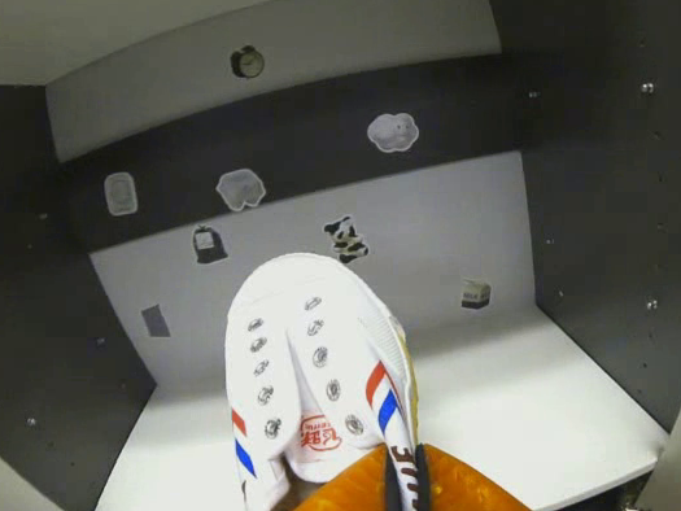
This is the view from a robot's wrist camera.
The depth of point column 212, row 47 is 361 mm.
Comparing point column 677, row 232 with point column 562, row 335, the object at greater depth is point column 562, row 335.
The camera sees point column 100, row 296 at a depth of 432 mm.
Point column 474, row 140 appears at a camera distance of 400 mm.
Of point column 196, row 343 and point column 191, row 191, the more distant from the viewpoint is point column 196, row 343.
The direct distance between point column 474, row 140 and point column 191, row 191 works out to 300 mm.
